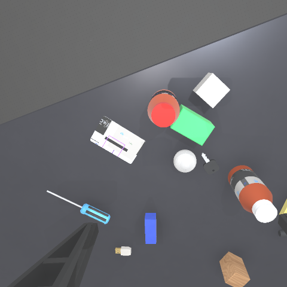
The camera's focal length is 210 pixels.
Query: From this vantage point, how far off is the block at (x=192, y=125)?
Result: About 0.323 m from the camera.
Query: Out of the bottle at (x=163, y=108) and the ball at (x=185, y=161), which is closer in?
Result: Going with the bottle.
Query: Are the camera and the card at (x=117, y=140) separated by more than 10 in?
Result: Yes.
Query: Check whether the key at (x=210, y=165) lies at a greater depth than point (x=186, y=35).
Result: No.
